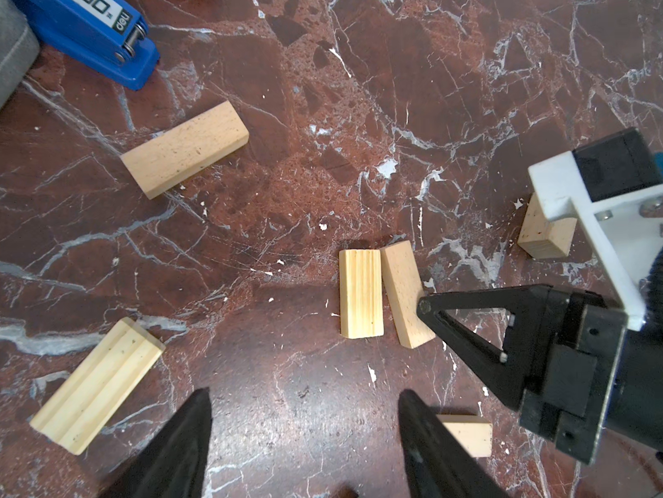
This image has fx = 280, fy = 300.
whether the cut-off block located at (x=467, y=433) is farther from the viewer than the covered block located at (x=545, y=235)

nope

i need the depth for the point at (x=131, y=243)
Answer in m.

~0.164 m

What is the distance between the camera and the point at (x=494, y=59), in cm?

~31.3 cm

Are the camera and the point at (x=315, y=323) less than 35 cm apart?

yep

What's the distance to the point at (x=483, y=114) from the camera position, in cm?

~29.8 cm

